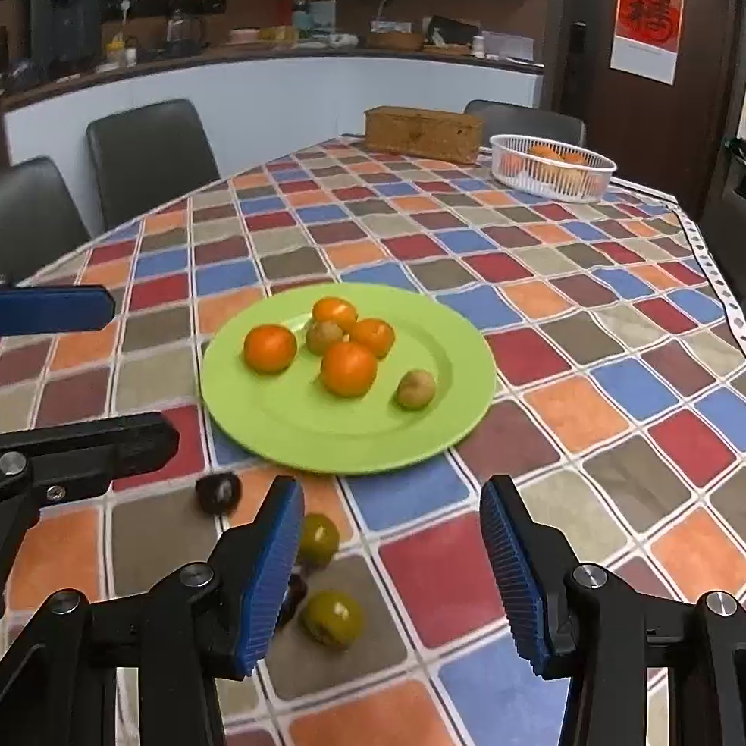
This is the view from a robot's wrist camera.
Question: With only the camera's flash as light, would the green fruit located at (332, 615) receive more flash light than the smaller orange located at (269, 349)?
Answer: Yes

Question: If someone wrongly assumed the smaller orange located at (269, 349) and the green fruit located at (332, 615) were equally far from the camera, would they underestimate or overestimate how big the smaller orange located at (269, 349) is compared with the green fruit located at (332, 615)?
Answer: Underestimate

